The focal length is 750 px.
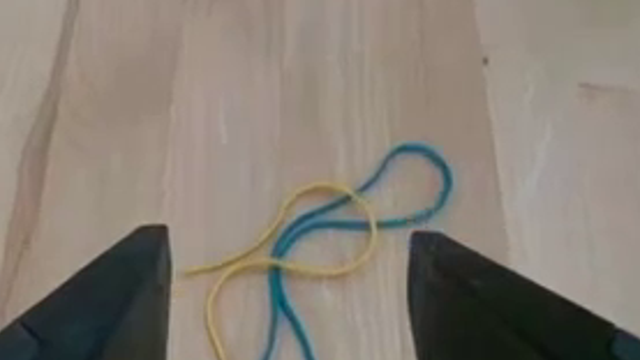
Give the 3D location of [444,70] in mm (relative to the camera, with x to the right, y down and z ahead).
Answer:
(55, -50, 349)

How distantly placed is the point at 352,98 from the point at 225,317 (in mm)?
114

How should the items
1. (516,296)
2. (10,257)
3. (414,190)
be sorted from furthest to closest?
(414,190) > (10,257) > (516,296)

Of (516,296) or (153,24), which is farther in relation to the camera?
(153,24)

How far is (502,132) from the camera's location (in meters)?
0.341

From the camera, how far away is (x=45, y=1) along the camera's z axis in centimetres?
31.7

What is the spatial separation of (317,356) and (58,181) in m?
0.118

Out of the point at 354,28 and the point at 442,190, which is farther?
the point at 354,28

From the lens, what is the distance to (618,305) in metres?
0.315

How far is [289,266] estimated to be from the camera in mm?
287

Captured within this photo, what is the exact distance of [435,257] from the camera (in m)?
0.100

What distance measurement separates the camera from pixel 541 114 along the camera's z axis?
350mm

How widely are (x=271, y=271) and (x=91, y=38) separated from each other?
12.8 centimetres

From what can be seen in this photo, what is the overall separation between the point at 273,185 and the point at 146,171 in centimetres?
5.1

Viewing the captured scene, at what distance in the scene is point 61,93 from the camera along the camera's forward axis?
11.75 inches

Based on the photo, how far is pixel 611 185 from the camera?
34.1 centimetres

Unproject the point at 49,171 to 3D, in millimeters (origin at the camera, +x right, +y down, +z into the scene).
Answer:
(-106, -3, 283)

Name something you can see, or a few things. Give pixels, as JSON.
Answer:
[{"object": "blue band", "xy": [278, 289]}]
